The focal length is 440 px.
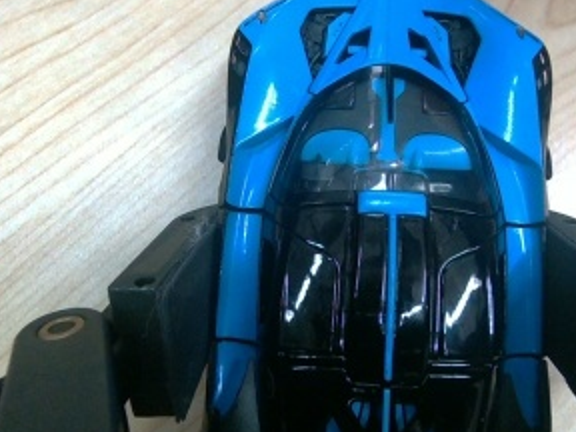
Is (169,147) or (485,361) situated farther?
(169,147)

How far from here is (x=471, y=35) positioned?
8.0 centimetres

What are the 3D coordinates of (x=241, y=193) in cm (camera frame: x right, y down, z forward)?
(-0.8, -0.4, 8.0)

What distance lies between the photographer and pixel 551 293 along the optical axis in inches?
2.85

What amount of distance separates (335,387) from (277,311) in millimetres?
16

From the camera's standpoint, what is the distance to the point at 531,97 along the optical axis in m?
0.077

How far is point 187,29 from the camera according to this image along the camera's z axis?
12.2 cm

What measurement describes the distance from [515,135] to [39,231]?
0.112 m

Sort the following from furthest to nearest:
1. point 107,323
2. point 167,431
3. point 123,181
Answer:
1. point 123,181
2. point 167,431
3. point 107,323

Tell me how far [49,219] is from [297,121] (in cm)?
7.3

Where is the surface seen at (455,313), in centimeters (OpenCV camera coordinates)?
(2.8, 1.7, 7.1)

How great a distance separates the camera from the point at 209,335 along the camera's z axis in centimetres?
8.0

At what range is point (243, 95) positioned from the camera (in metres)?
0.083

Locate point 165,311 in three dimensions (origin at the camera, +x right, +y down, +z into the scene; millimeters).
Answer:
(-18, 14, 65)

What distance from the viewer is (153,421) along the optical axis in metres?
0.094

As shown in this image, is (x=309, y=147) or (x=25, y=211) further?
(x=25, y=211)

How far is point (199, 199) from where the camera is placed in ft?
0.370

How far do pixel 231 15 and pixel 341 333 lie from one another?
93 mm

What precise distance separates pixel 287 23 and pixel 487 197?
50 millimetres

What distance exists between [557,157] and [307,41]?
2.83 inches

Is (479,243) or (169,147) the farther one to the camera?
(169,147)

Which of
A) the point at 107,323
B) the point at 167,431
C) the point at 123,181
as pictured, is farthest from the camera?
the point at 123,181

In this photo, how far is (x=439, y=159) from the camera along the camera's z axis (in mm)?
76
